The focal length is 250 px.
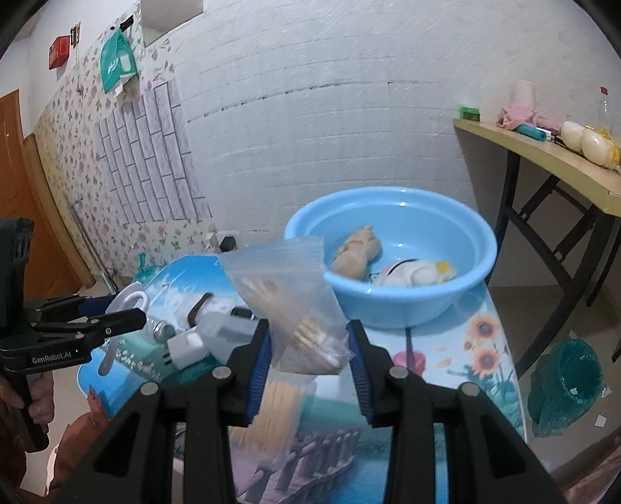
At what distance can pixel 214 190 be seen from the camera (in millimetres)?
875

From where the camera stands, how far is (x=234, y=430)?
178mm

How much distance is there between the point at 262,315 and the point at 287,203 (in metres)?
0.756

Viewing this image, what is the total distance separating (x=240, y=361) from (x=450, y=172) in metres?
0.801

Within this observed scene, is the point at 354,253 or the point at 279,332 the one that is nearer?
the point at 279,332

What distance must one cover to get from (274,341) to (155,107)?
40.27 inches

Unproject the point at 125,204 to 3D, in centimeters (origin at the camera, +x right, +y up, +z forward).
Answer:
(-96.3, 25.6, 100.7)

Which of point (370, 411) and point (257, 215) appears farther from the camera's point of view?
point (257, 215)

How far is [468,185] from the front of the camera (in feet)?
2.187

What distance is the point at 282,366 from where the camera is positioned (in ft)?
0.386

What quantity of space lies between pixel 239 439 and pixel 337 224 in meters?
0.315

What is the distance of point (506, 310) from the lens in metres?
0.791

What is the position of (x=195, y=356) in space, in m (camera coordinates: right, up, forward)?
(-0.132, -0.118, 0.243)

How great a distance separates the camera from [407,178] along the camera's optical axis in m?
0.711

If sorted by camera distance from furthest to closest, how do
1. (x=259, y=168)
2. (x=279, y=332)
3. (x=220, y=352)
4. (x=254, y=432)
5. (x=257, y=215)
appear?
(x=257, y=215), (x=259, y=168), (x=220, y=352), (x=254, y=432), (x=279, y=332)

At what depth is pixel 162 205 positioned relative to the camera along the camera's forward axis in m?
0.961

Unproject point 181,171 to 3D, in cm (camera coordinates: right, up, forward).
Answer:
(-51.0, 32.3, 85.0)

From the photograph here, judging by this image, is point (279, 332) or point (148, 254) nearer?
point (279, 332)

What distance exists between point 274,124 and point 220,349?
68.9 centimetres

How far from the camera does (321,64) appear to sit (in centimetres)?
56.2

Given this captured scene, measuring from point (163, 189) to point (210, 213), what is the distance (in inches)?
10.30

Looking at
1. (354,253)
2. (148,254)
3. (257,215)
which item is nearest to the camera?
(354,253)

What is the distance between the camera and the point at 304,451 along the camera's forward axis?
6.29 inches
